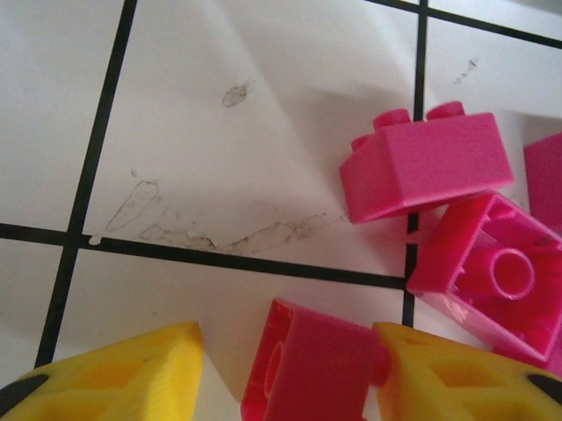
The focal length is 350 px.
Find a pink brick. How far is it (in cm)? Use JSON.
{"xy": [408, 167], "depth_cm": 8.0}
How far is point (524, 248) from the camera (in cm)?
9.7
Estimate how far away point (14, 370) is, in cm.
8.7
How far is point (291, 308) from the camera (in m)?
0.081
